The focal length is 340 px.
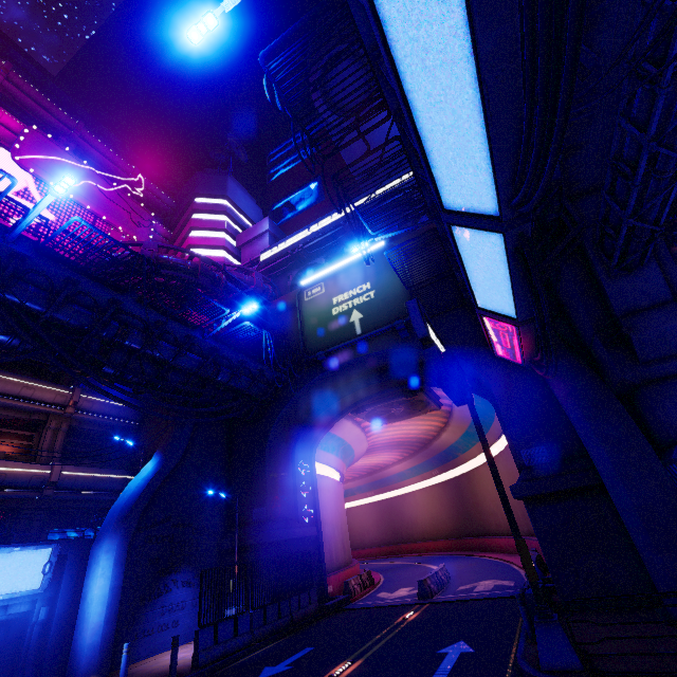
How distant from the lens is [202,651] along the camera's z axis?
39.3 ft

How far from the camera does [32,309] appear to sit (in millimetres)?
10758

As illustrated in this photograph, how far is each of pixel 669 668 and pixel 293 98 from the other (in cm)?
1482

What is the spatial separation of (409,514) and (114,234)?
49399 millimetres

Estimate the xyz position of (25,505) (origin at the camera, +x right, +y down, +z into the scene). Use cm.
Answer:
(-1669, 890, 1808)

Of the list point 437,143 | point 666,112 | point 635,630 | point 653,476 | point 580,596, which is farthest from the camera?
point 580,596

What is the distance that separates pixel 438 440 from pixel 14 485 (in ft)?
112

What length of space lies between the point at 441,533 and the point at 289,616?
3366cm

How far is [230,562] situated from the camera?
1814 centimetres

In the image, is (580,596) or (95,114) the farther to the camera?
(95,114)

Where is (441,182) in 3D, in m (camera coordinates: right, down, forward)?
(2.21, -3.34, 7.24)

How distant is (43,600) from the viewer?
13352mm

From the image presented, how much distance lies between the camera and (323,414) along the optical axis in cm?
2273

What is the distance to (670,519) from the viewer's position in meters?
9.32

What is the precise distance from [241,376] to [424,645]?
1417 cm

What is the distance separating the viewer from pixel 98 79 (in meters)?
51.9

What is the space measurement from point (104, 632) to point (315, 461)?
14783 millimetres

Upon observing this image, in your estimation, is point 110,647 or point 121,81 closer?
point 110,647

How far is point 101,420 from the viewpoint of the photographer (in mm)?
22516

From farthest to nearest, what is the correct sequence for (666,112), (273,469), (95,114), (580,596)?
(95,114) → (273,469) → (580,596) → (666,112)

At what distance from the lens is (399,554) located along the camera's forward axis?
48.9 meters

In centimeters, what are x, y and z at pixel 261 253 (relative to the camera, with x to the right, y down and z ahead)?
(-671, -745, 2961)

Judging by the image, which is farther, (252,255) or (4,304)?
(252,255)
